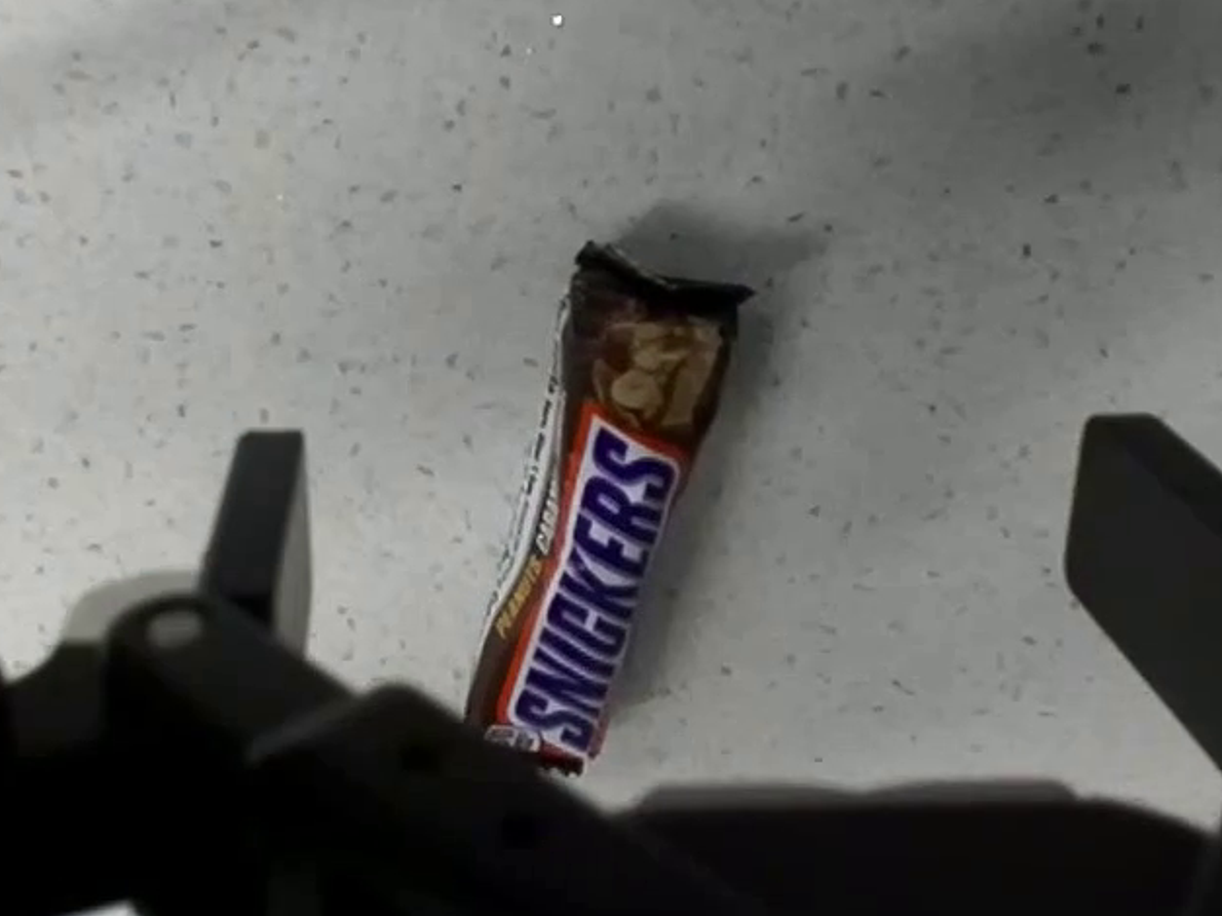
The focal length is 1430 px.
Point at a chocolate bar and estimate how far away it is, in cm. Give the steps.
Position in the image: (648, 326)
Opposite edges: (522, 489), (662, 531)
Size in pixels = sqrt((662 - 522)^2 + (531 - 489)^2) = 146 px
True size ≈ 2.9 cm
Depth = focal length * true size / size in pixels = 1430 * 2.9 / 146 = 28.4 cm
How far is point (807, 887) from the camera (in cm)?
8.8
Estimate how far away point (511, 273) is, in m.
0.279
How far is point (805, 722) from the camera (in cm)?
32.8
